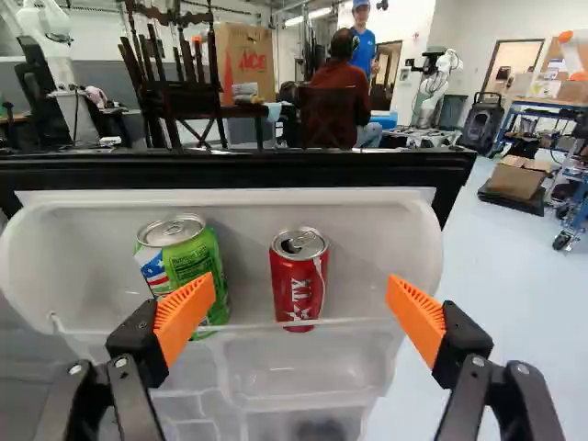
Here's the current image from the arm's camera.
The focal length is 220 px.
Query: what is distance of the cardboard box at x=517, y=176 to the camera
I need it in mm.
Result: 2001 mm
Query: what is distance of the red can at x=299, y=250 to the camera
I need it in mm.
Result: 198 mm
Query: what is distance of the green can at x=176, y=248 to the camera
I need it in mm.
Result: 169 mm
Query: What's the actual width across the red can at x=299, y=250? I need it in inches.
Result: 2.0 in
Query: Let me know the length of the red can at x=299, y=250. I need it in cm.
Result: 9.0 cm
